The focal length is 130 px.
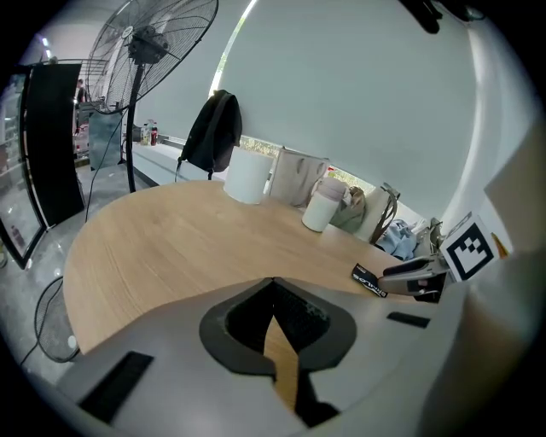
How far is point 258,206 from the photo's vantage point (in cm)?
34.6

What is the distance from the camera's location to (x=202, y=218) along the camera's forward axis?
229mm

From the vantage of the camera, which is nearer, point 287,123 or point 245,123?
point 287,123

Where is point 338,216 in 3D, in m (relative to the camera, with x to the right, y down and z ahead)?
(0.258, 0.000, 0.464)

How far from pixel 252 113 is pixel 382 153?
76.2 centimetres

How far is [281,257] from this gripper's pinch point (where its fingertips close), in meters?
0.100

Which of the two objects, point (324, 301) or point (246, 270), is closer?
point (324, 301)

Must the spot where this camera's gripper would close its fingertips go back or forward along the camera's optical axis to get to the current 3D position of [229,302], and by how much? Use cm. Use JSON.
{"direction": "back", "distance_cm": 4.3}

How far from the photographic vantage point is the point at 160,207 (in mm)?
212

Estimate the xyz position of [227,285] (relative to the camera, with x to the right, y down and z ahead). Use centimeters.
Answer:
(-5.2, 8.3, 13.9)

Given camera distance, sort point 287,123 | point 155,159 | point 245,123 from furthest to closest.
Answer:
point 155,159 > point 245,123 > point 287,123

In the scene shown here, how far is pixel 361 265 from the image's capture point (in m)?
0.248

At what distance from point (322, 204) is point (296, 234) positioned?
0.092 metres

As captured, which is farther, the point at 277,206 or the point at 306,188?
the point at 306,188

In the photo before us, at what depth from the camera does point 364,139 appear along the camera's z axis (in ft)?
1.670

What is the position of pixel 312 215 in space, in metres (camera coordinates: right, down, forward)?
(0.102, -0.002, 0.307)

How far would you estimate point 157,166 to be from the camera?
0.844m

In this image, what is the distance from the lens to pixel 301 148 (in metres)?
0.648

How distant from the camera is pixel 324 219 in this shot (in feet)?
0.996

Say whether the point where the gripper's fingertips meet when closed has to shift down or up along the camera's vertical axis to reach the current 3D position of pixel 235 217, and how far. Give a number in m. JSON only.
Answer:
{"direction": "up", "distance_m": 0.051}

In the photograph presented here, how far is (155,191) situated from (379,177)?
0.908 m

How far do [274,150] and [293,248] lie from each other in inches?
25.44

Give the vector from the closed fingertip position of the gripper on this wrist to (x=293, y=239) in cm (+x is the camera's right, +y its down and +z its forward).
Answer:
(3.7, -0.6, 15.2)

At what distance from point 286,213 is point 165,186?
340 millimetres

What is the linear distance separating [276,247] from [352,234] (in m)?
0.416

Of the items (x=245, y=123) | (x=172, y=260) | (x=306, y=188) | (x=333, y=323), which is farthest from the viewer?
(x=245, y=123)

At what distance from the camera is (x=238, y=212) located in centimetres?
28.7
